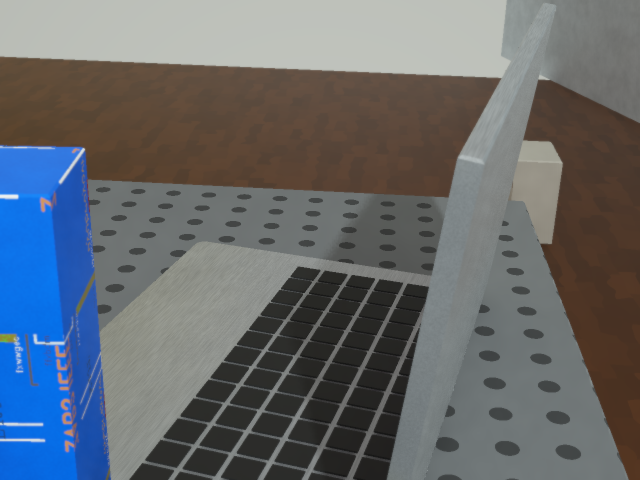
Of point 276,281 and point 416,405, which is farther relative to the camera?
point 276,281

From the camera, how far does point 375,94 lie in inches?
172.86

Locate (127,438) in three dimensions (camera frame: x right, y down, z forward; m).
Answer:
(-0.093, 0.096, 0.442)

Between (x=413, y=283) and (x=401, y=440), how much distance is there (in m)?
0.303

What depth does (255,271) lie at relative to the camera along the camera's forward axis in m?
0.618

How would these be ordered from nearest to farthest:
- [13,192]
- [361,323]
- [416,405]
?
[13,192] < [416,405] < [361,323]

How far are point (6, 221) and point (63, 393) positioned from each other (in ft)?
0.191

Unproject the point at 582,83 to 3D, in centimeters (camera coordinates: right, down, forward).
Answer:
(127.9, -76.3, 447.4)

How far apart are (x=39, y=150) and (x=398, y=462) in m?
0.157

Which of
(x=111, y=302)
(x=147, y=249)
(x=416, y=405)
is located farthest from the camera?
(x=147, y=249)

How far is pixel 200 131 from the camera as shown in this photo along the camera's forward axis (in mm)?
3759

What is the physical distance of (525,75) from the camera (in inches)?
14.65

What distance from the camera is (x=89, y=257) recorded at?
1.011 ft

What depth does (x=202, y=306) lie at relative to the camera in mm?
569

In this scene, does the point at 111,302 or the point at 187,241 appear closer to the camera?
the point at 111,302

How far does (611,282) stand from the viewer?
2.550 m

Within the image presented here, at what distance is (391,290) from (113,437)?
0.720ft

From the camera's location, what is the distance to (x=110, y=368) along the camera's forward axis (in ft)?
1.641

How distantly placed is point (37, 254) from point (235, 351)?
0.263 metres

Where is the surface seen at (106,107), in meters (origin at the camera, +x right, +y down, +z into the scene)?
(-0.943, -0.585, 4.053)

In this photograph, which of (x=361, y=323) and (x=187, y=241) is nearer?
(x=361, y=323)

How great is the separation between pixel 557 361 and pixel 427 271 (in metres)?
0.136

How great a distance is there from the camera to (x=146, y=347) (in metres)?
0.522
